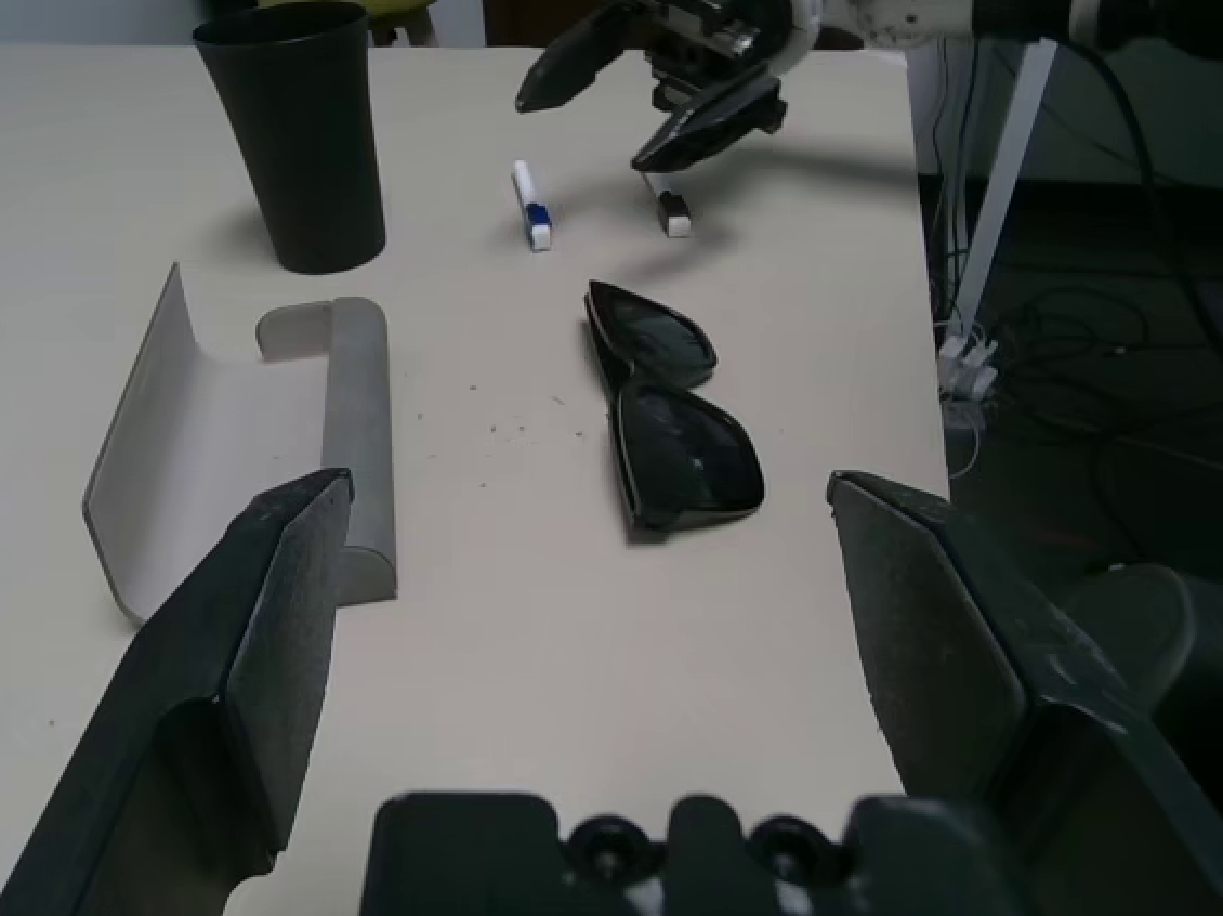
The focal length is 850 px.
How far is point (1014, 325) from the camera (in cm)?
167.0
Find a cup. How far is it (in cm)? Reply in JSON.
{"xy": [286, 66], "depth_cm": 36.5}
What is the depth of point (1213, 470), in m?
1.31
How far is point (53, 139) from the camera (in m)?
0.65
